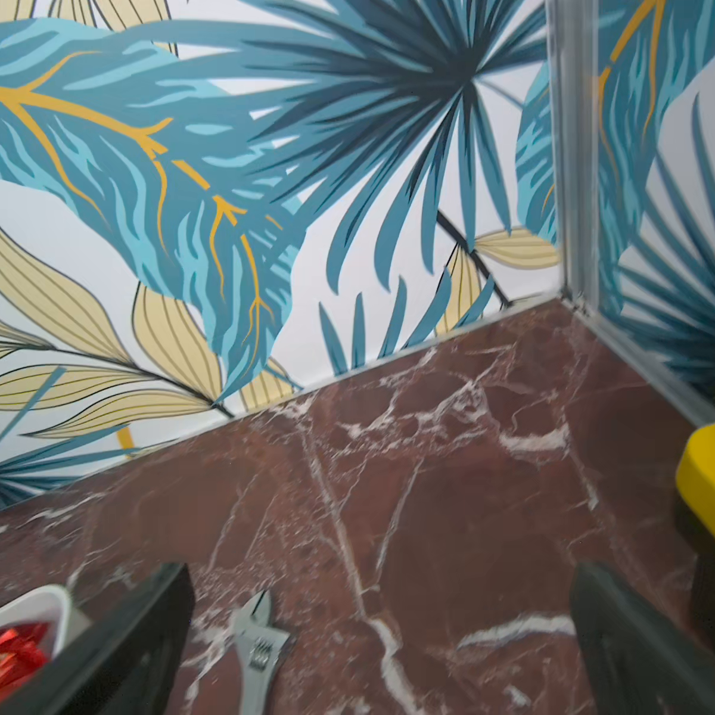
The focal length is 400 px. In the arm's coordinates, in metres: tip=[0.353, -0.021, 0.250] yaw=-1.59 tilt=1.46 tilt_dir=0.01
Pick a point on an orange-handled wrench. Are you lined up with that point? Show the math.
Orange-handled wrench: at (259, 644)
Where the gripper would land, going straight down: below the image
Gap right in the image ~ -0.166 m
Gap up in the image ~ 0.096 m
Image right, in the arm's axes = (cos(yaw), sin(yaw)) = (cos(-1.59), sin(-1.59)) = (-0.019, -1.000)
Image up, in the arm's axes = (-sin(yaw), cos(yaw)) = (1.000, -0.019)
Move = gap right * image right + gap up * image up = -0.166 * (-0.019, -1.000) + 0.096 * (1.000, -0.019) = (0.099, 0.164) m
Goal = tip + move = (0.353, -0.021) + (0.099, 0.164) = (0.452, 0.143) m
Length of the move = sqrt(0.099**2 + 0.164**2) = 0.192 m
Lined up (within 0.02 m)? 0.192 >= 0.02, so no
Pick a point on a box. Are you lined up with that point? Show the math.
Box: at (21, 609)
Where the gripper would land, going straight down: below the image
Gap right in the image ~ -0.385 m
Gap up in the image ~ 0.128 m
Image right, in the arm's axes = (cos(yaw), sin(yaw)) = (cos(-1.59), sin(-1.59)) = (-0.019, -1.000)
Image up, in the arm's axes = (-sin(yaw), cos(yaw)) = (1.000, -0.019)
Move = gap right * image right + gap up * image up = -0.385 * (-0.019, -1.000) + 0.128 * (1.000, -0.019) = (0.135, 0.383) m
Goal = tip + move = (0.353, -0.021) + (0.135, 0.383) = (0.488, 0.362) m
Length of the move = sqrt(0.135**2 + 0.383**2) = 0.406 m
Lined up (within 0.02 m)? 0.406 >= 0.02, so no
